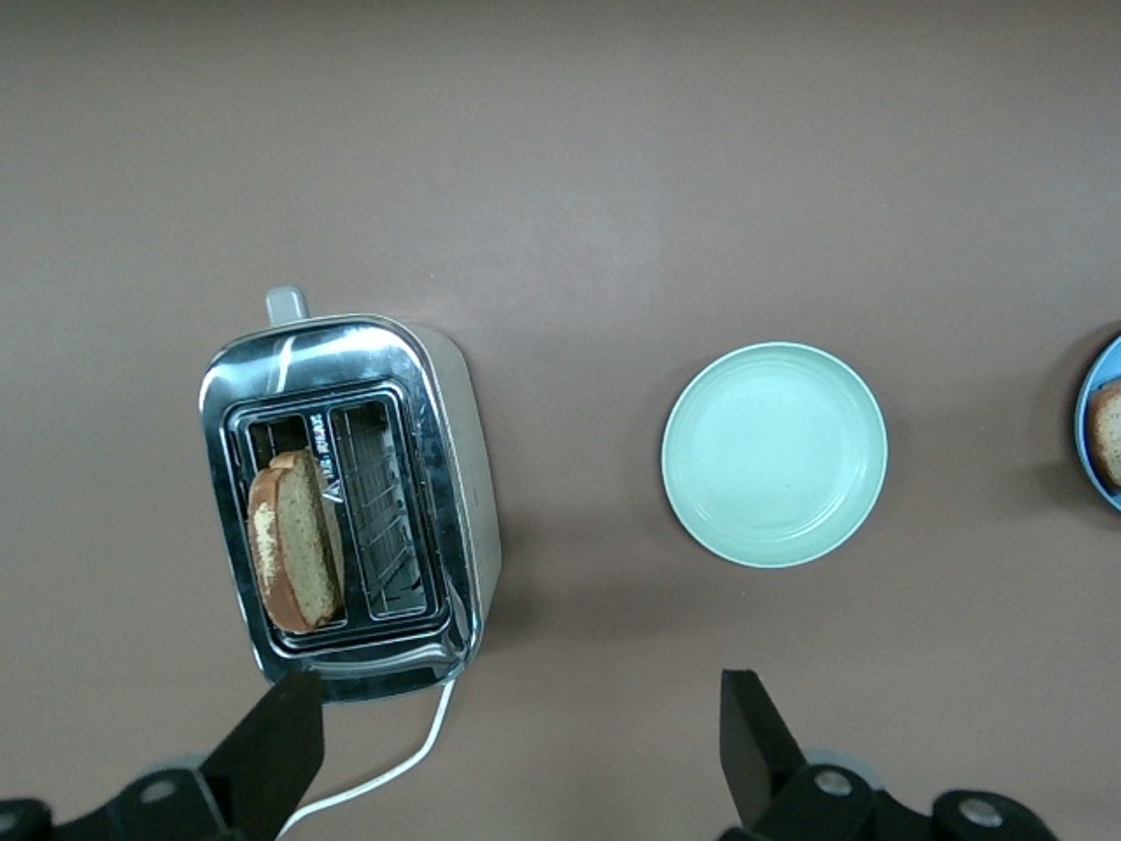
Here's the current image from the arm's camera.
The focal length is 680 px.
1. which one's actually smaller, the bread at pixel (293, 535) or the mint-green plate at pixel (776, 437)?
The bread.
2. Moving the bread horizontally to reach the mint-green plate at pixel (776, 437): right or left?
Right.
3. Judging by the image, which way, down or up, should the toaster go to reach the bread?
Down.
4. Which way, closer to the camera or farther from it, must the mint-green plate at pixel (776, 437) be carried to arrive at the bread?
Closer.
5. Across the image, toward the mint-green plate at pixel (776, 437), which way does the toaster need to go? Left or right?
Right.
